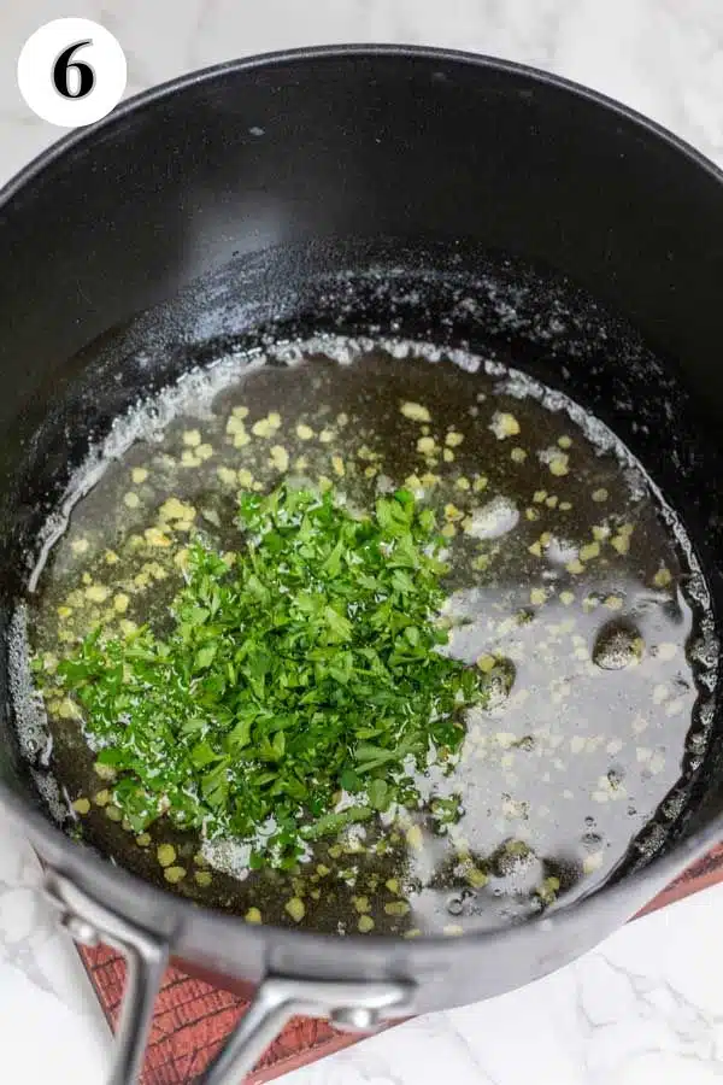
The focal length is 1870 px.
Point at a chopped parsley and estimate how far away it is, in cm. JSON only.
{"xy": [286, 679], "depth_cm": 50.4}
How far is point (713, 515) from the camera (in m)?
0.555
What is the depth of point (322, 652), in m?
0.508
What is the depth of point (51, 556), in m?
0.551
